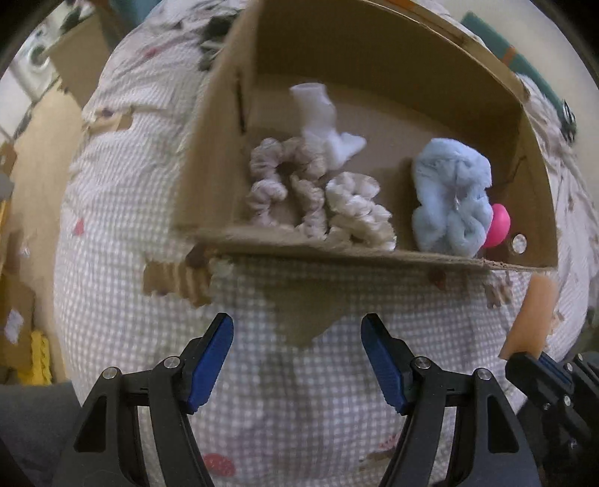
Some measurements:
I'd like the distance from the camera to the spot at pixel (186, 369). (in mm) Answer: 70
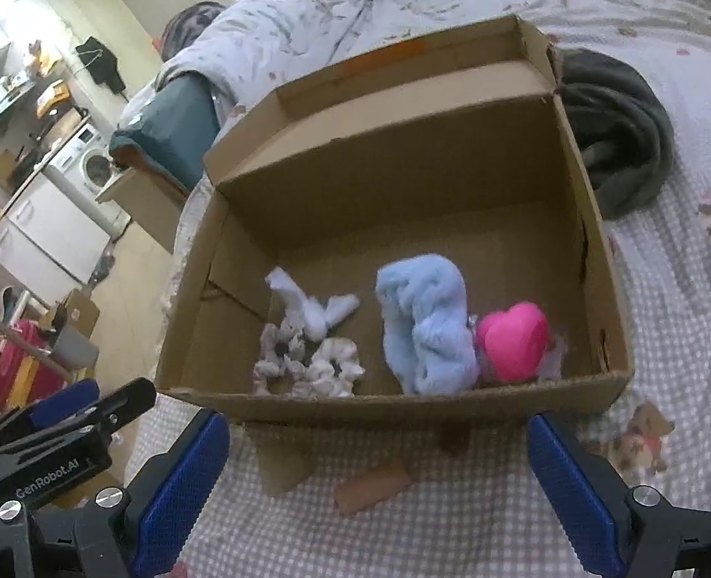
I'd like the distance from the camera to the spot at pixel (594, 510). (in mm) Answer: 63
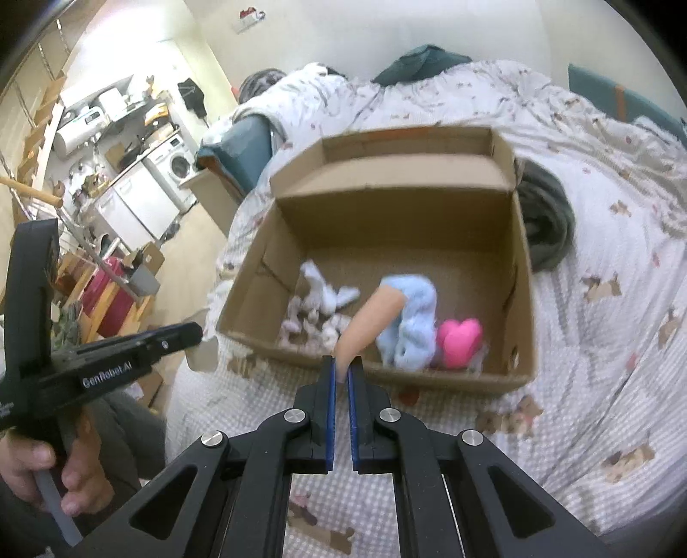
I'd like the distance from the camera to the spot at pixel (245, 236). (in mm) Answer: 515
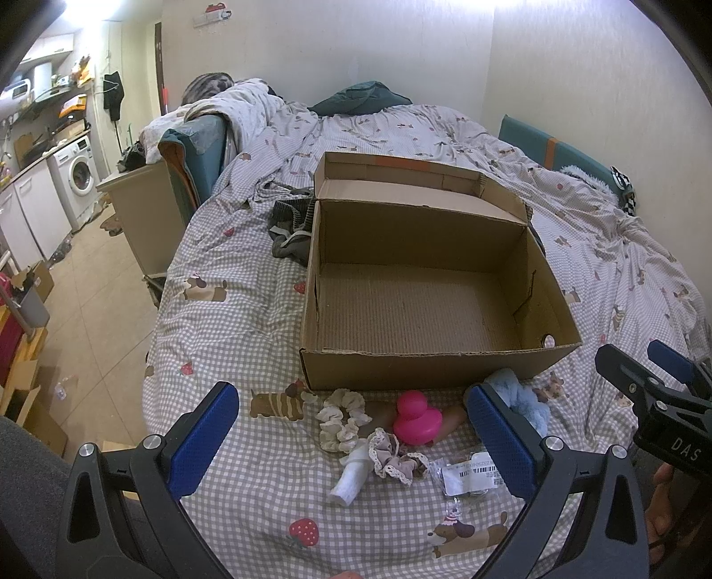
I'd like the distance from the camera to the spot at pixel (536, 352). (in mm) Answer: 209
